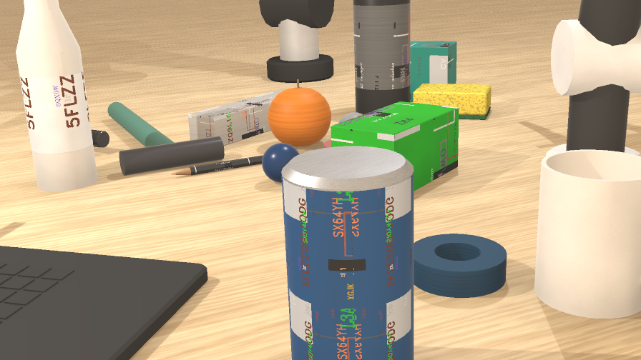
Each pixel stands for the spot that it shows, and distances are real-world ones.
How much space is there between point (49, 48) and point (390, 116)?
1.092 feet

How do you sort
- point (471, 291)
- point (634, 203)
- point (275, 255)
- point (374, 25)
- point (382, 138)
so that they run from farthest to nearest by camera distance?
point (374, 25) → point (382, 138) → point (275, 255) → point (471, 291) → point (634, 203)

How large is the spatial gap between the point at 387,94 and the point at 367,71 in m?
0.041

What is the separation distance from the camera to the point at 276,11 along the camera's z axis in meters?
1.278

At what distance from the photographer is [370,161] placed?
365 mm

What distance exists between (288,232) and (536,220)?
1.044 ft

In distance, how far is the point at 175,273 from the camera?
512 millimetres

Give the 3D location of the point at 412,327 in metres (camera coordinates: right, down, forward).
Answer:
(0.048, 0.077, 0.383)

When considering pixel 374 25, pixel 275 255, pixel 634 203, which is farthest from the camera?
pixel 374 25

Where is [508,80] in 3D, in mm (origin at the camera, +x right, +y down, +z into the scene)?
(315, -167, 1235)

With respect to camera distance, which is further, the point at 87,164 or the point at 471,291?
the point at 87,164

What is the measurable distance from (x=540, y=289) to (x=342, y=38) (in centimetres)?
148.4

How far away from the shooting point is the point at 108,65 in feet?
5.193

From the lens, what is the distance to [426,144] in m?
0.703

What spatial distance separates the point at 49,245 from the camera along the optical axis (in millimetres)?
602

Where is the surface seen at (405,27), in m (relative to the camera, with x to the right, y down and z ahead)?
(0.113, -0.201, 0.970)

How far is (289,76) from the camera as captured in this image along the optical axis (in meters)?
1.284

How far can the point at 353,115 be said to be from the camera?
84.7 cm

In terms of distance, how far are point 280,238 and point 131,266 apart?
0.411ft

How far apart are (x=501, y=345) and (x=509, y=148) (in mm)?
436

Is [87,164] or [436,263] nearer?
[436,263]

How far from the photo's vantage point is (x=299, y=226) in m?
0.354
